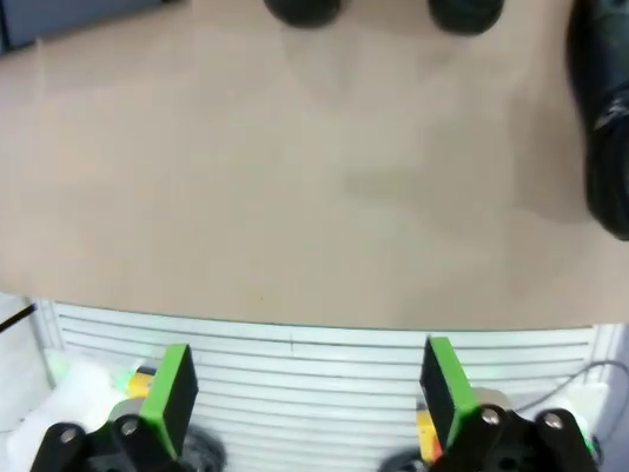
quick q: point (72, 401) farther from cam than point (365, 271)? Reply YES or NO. YES.
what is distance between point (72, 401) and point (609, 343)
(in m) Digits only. 0.916
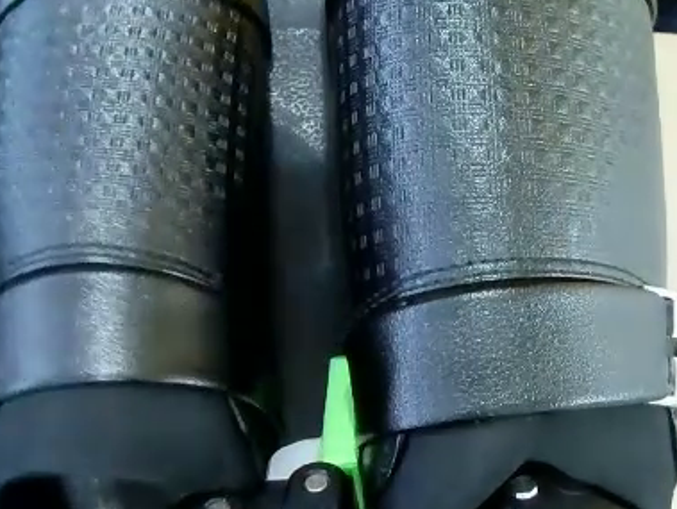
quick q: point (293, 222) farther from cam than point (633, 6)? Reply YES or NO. YES.
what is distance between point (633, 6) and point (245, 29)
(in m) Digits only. 0.089
